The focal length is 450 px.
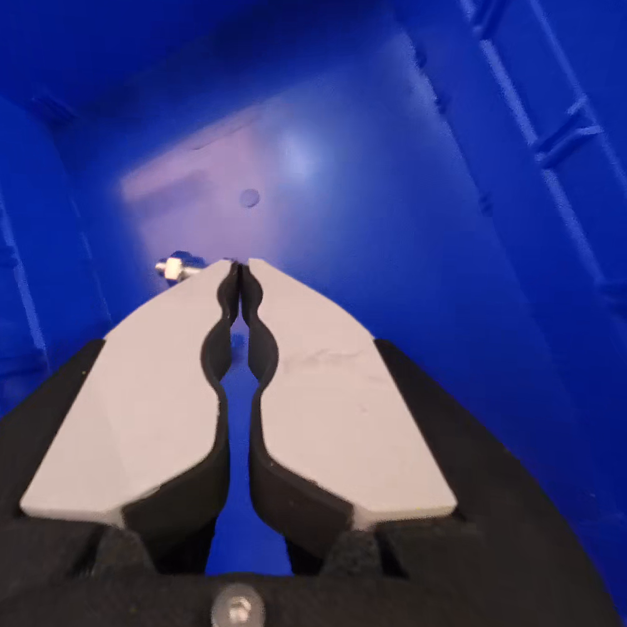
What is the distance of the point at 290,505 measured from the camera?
0.071 metres

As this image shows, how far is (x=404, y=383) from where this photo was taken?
8.8 cm

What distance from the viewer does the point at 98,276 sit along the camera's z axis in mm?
220

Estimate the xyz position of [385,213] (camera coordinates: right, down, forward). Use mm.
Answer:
(29, -44, 204)

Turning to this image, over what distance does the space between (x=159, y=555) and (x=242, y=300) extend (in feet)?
0.242

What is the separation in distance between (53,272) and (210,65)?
128 mm

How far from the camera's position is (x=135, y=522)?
2.40 inches

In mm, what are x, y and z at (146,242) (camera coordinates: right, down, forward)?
(-88, -36, 218)

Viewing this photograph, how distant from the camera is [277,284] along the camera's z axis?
112mm

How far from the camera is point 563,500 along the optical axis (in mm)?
196

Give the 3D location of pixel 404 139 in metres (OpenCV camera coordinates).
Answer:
(0.037, -0.076, 0.204)

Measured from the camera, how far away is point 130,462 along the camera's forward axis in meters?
0.066

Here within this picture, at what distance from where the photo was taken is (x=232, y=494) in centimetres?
21.3

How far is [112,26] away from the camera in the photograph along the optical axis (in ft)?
0.619

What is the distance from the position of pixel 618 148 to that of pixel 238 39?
17.2 centimetres
